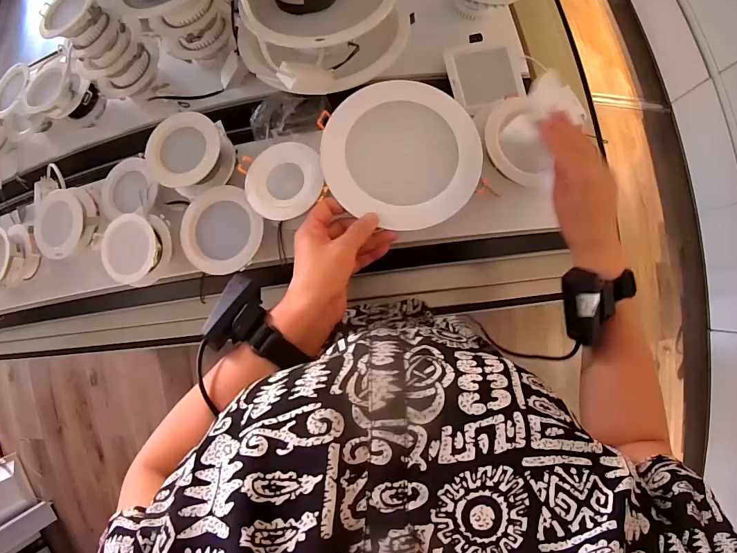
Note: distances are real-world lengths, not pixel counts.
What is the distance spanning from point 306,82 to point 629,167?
4.689 feet

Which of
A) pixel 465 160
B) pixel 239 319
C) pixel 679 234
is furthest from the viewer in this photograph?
pixel 679 234

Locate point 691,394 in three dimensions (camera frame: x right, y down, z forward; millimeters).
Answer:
(1358, 477, 1362)

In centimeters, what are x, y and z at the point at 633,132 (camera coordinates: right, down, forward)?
(103.3, -58.4, 137.3)

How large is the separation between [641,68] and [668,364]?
49.18 inches

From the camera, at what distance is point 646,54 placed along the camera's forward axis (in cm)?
137.8

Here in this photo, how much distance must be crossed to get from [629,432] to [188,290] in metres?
0.563

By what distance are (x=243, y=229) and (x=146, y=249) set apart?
0.119 m

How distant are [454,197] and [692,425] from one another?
175.5 centimetres

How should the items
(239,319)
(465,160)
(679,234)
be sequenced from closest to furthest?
(239,319)
(465,160)
(679,234)

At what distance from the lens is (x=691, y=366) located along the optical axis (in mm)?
1365

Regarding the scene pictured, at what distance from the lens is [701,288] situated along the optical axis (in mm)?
1353

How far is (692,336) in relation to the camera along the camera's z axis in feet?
4.456

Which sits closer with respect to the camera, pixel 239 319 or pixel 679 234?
pixel 239 319

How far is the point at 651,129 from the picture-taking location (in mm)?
1376

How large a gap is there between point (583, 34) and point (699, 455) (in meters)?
1.898

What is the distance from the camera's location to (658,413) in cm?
33.6

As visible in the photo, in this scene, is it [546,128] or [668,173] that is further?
[668,173]

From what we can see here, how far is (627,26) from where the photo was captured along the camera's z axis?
1.380 metres

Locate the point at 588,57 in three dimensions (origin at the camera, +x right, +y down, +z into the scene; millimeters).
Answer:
(890, -920, 1420)

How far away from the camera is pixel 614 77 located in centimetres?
141.6

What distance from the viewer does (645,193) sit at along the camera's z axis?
4.487 ft

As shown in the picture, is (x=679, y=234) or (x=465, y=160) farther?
(x=679, y=234)
